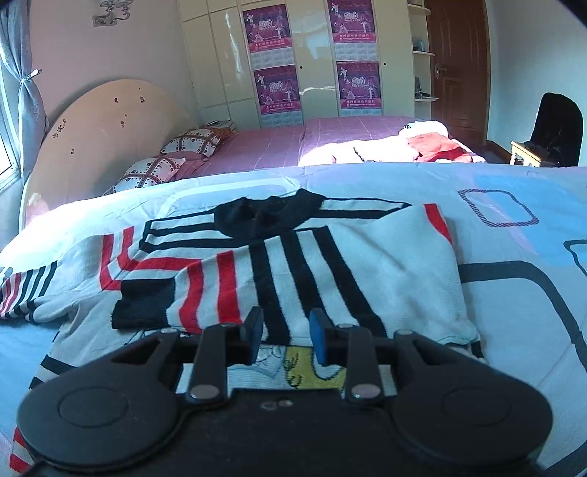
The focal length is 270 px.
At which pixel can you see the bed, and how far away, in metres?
(514, 294), 0.209 metres

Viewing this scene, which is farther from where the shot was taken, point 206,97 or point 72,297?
point 206,97

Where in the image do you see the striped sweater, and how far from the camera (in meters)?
(330, 264), 0.281 meters

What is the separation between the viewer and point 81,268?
336 millimetres

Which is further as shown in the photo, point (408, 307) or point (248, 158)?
point (248, 158)

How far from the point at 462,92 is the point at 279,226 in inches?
135.39

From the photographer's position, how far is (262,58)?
2.05 metres

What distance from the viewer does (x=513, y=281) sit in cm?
22.1

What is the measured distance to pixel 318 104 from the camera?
2.30 metres

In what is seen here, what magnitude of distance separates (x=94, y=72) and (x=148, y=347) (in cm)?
181.5

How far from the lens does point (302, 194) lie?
0.40 meters

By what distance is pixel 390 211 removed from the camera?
0.34 meters

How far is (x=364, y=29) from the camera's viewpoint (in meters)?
1.77

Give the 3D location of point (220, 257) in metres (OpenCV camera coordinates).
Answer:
(-0.076, 0.008, 0.306)

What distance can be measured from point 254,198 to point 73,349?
13.57 inches

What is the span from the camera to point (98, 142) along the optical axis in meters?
1.14

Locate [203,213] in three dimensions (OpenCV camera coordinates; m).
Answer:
(-0.131, -0.059, 0.415)

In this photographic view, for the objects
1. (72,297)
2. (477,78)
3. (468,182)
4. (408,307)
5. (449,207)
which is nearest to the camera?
(408,307)

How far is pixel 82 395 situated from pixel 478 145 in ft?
12.58
